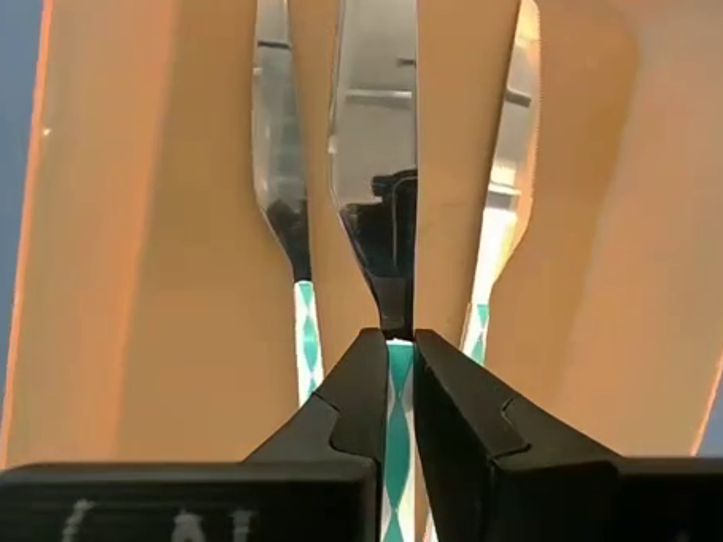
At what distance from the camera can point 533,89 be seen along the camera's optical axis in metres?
0.20

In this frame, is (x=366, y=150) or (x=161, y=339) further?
(x=161, y=339)

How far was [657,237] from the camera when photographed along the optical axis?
7.49 inches

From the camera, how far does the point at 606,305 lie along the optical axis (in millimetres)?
205

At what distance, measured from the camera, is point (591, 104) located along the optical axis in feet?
0.65

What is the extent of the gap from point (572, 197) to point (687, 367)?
0.239 ft

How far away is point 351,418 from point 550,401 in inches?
6.65

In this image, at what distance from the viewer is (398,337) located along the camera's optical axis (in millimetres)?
102

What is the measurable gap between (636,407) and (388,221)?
144 mm

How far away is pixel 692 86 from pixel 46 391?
10.44 inches

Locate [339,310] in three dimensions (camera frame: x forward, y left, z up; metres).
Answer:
(0.198, 0.009, -0.015)

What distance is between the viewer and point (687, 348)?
0.17 metres

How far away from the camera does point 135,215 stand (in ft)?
0.64

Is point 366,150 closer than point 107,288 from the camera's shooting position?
Yes

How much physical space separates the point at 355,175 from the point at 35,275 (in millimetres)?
155

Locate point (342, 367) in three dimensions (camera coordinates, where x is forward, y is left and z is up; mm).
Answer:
(85, 3, -16)

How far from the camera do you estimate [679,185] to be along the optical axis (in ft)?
0.61

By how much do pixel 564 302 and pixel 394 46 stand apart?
0.477 feet

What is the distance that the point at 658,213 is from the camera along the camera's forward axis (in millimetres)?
191

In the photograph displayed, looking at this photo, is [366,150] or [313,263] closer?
[366,150]

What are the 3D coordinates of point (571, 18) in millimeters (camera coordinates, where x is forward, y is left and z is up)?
(190, -78, 94)
